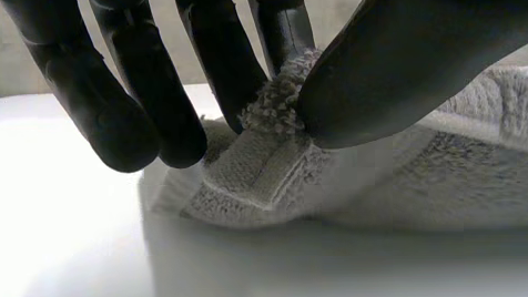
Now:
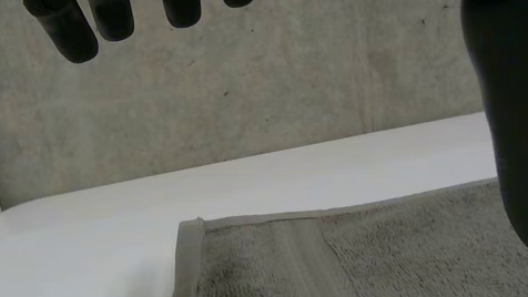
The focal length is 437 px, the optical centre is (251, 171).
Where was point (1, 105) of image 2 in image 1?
out of view
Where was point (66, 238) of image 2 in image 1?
[53, 128]
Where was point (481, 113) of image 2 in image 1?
hidden
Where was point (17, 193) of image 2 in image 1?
out of view
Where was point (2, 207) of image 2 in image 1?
out of view
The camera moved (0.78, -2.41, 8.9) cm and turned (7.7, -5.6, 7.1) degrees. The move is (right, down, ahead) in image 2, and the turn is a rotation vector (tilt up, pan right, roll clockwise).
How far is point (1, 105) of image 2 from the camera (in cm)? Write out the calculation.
In image 1: out of view, so can't triangulate
Estimated depth ≈ 60.9 cm
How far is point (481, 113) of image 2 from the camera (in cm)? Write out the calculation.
In image 1: hidden, so can't triangulate
Estimated depth ≈ 68.1 cm
